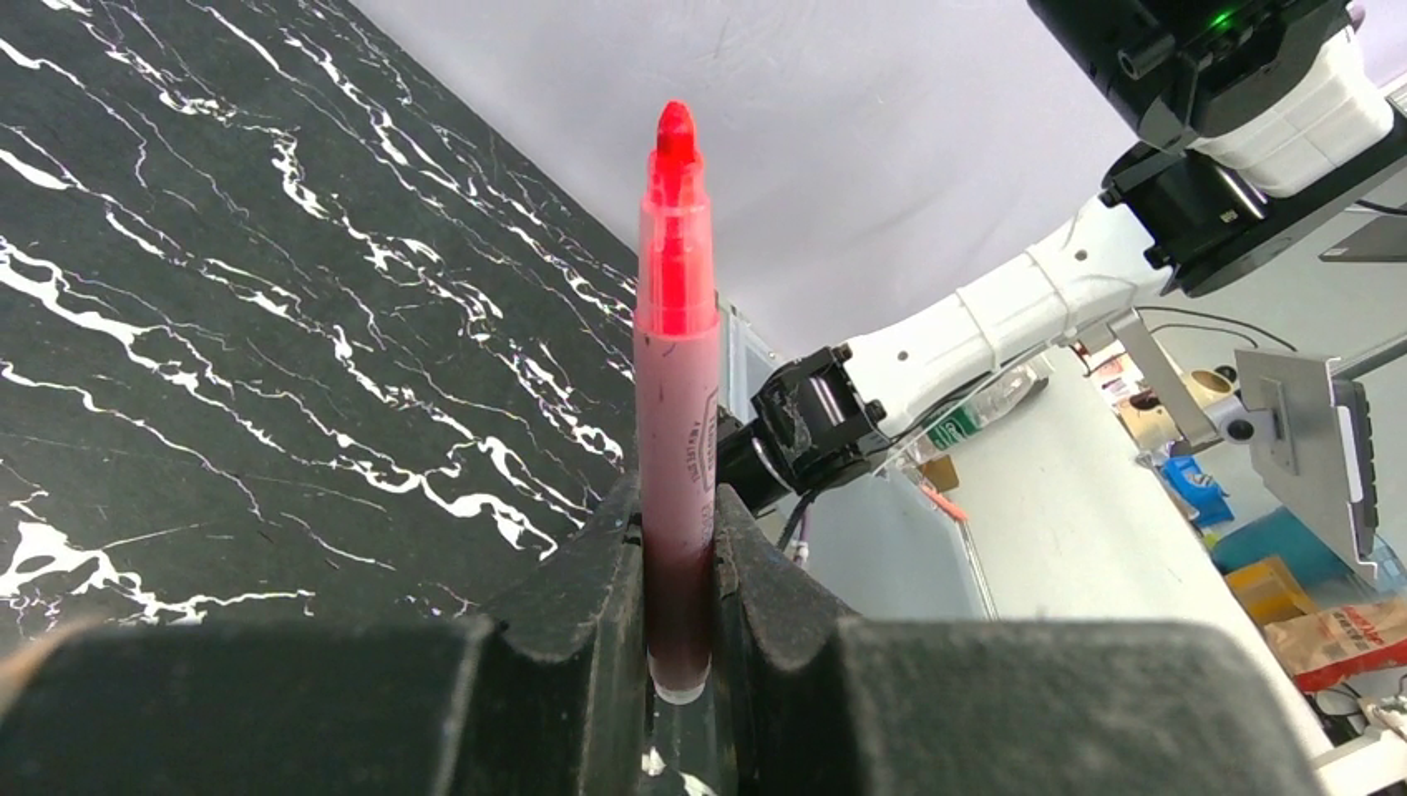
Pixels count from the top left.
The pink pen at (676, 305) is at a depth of 8.7 cm.
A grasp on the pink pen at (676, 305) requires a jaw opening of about 1.1 cm.
